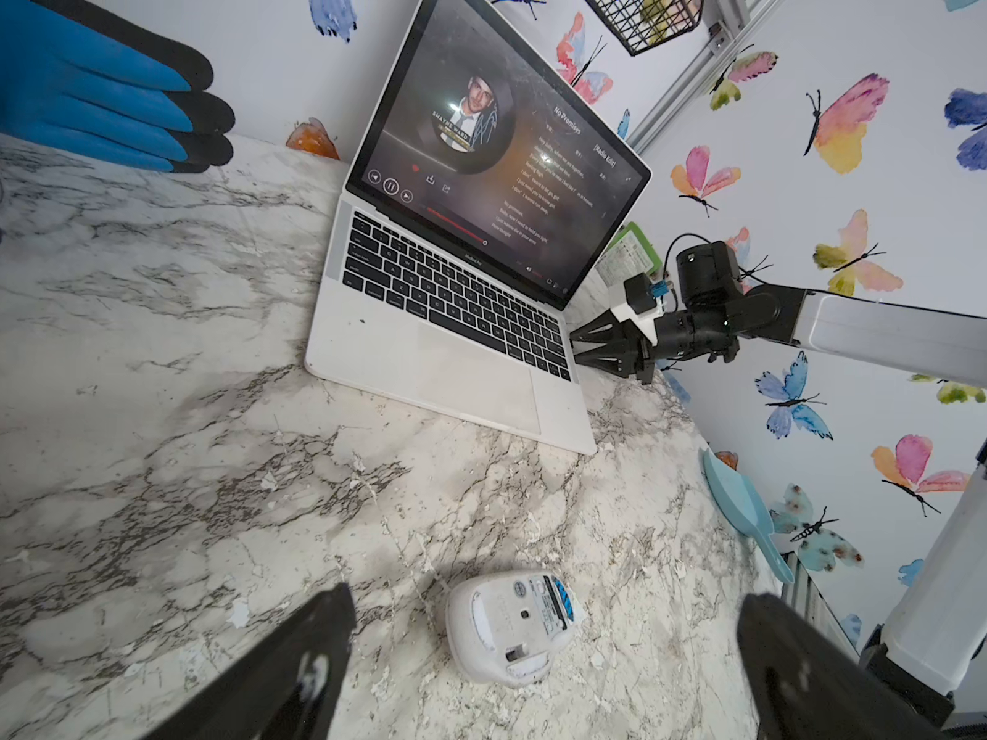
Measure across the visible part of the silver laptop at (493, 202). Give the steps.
Actual size: about 33.7 cm
Edge pixels: (447, 414), (528, 45)
Size in the image = sqrt((528 - 447)^2 + (414 - 45)^2) = 378 px
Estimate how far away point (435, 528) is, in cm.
30.3
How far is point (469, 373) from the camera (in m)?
0.407
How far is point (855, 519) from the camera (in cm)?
68.5
